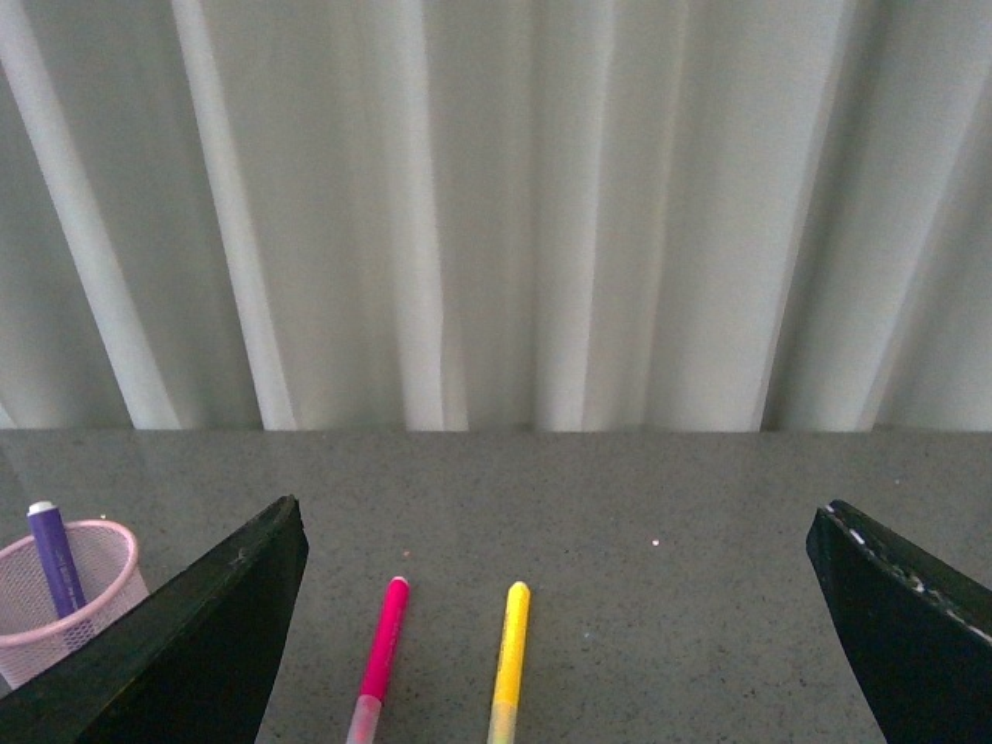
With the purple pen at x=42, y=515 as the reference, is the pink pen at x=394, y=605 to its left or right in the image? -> Right.
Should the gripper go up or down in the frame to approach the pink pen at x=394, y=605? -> Down.
